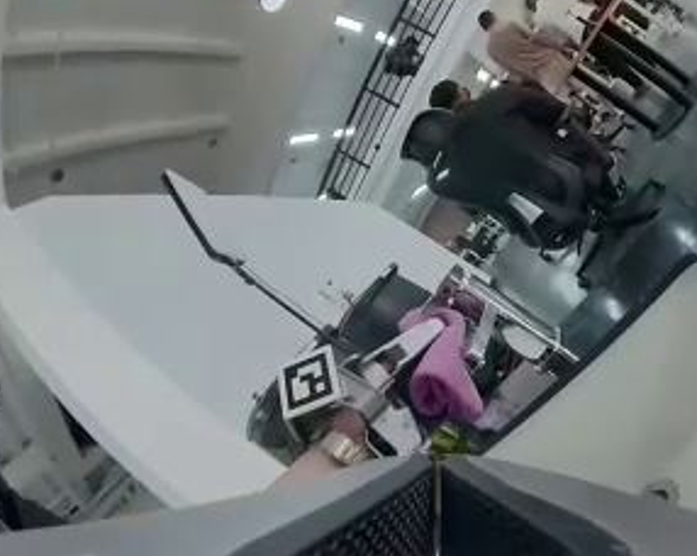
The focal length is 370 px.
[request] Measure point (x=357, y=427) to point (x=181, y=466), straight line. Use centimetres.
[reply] 84.7 centimetres or so.
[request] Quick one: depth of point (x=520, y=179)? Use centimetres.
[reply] Maybe 138.1 centimetres.
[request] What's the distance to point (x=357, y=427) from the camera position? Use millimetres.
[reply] I'd say 349 millimetres.
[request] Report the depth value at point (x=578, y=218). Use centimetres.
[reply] The camera is 127.6 centimetres from point (x=578, y=218).
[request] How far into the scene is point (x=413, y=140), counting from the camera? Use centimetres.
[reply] Maybe 150.4 centimetres.
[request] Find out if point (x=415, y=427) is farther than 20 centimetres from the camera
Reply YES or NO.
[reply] YES.
